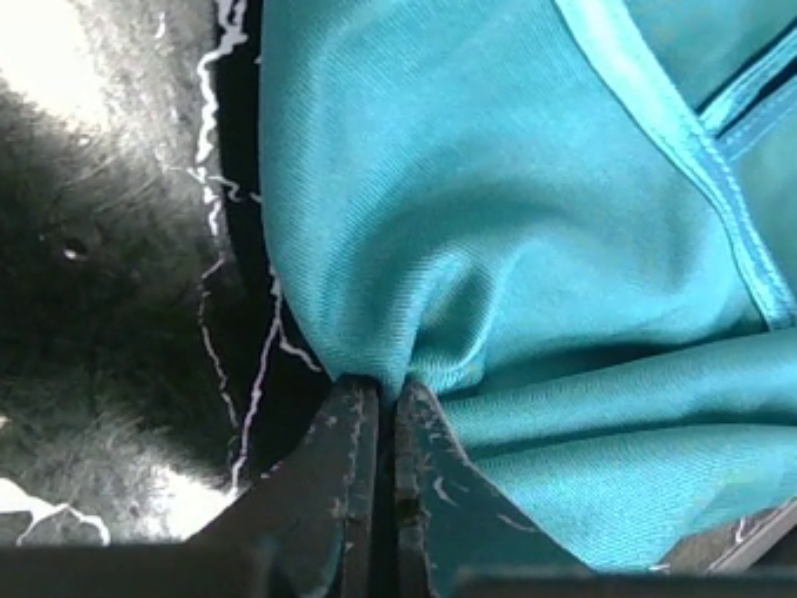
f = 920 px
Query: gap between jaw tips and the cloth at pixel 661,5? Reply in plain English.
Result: It measures 81 mm.
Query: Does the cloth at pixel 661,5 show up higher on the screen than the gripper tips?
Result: Yes.
